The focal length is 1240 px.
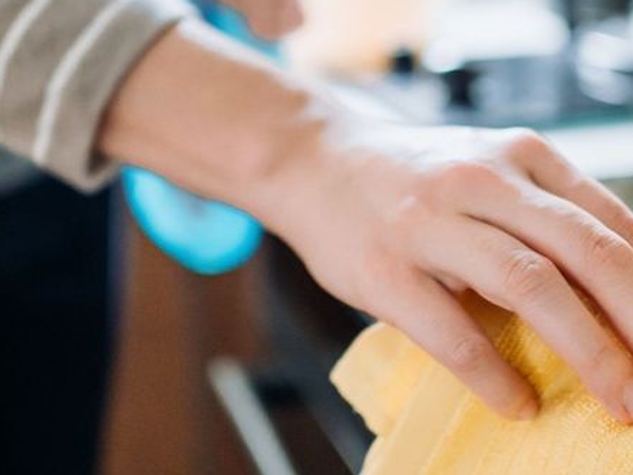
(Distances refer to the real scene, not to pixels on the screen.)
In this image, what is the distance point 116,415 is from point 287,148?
86 cm

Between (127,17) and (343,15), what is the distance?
0.59m

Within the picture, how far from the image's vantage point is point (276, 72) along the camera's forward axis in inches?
18.7

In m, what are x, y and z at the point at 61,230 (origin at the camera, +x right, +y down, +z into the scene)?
(-0.17, -0.01, 0.87)

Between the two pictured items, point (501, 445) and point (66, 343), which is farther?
point (66, 343)

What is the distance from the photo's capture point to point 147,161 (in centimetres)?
48

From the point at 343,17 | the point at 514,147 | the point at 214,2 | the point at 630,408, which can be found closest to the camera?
the point at 630,408

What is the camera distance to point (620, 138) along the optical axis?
77 centimetres

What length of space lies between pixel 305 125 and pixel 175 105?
0.16 feet

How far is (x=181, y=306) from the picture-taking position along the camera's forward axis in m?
1.24

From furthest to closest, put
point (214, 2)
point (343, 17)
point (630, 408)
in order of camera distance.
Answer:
point (343, 17)
point (214, 2)
point (630, 408)

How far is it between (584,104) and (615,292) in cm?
47

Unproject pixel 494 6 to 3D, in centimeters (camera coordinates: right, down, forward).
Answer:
(21, -27, 143)

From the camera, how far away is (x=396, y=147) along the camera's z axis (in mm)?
439

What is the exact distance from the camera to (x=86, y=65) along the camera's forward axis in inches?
18.4

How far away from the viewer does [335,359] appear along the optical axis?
706 millimetres

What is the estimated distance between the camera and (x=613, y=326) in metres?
0.39

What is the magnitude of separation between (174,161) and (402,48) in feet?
1.90

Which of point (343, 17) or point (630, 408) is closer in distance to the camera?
point (630, 408)

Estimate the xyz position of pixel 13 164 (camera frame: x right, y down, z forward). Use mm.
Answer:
(-191, -47, 820)

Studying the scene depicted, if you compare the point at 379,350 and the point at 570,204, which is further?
the point at 379,350

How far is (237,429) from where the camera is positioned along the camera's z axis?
3.23ft

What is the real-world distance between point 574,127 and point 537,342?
407 mm
